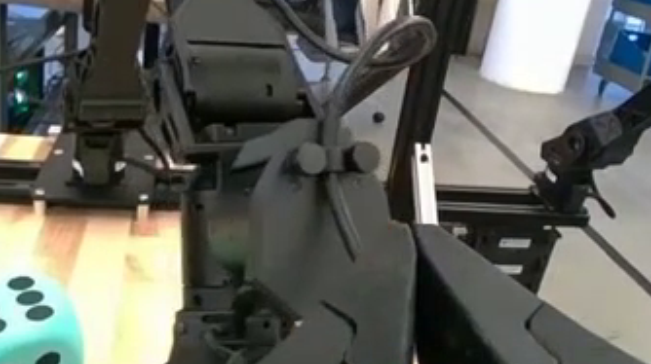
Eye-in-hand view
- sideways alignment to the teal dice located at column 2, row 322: 24 cm left.
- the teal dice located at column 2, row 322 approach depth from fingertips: 24 cm.
